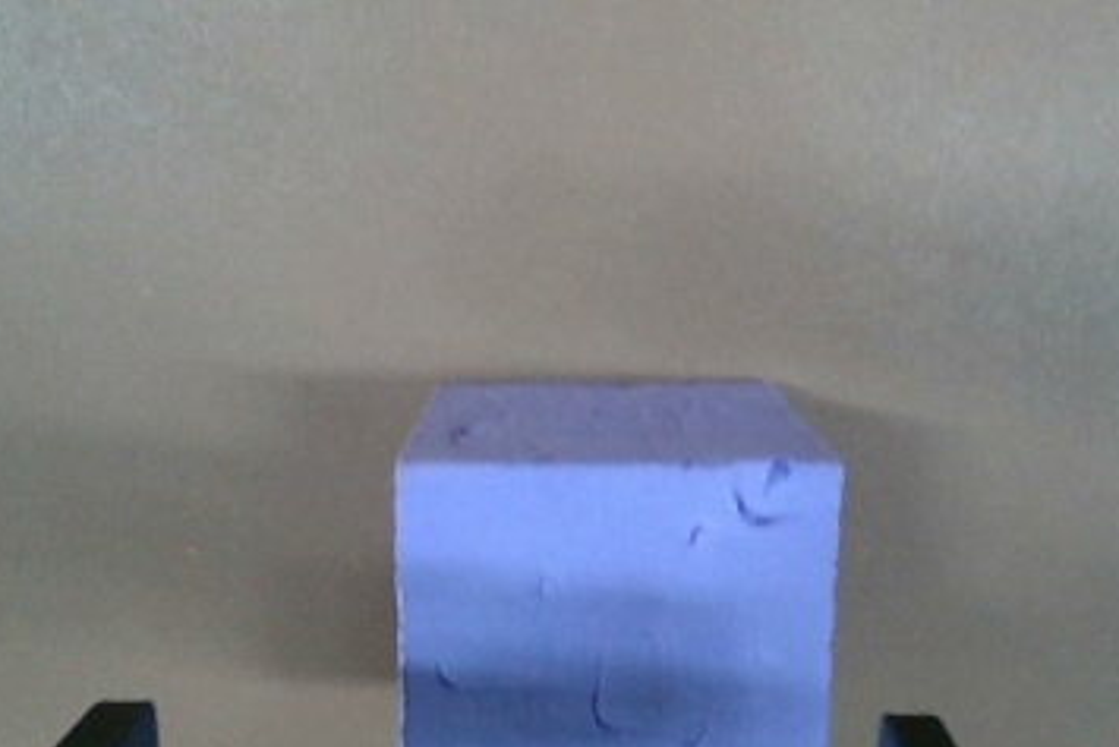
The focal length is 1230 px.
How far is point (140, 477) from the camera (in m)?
0.225
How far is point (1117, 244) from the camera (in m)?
0.228
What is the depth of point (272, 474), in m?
0.226
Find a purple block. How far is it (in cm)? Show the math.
Location: (622, 616)
Edge pixels: (398, 624), (833, 624)
Apparent size = 833 - 398 = 435 px
Actual size ≈ 6.1 cm
Depth = focal length * actual size / apparent size = 1230 * 6.1 / 435 = 17.2 cm
